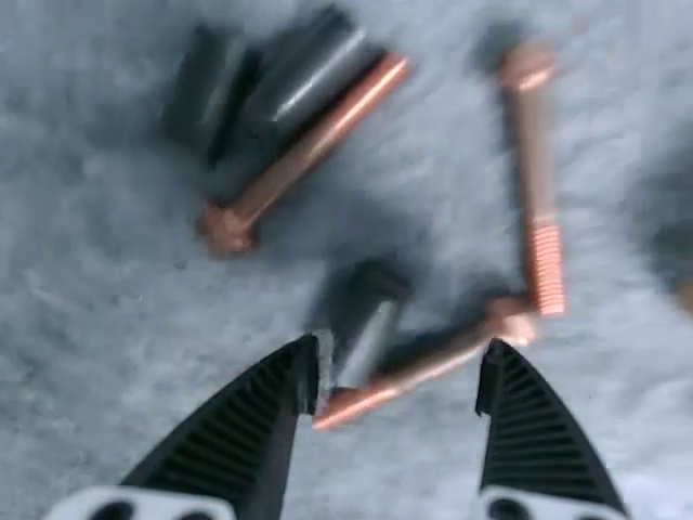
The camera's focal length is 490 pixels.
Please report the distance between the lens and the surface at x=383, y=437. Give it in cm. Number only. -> 15.1
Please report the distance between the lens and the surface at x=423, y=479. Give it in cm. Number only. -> 15.2
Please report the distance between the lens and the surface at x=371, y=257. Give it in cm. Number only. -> 14.2
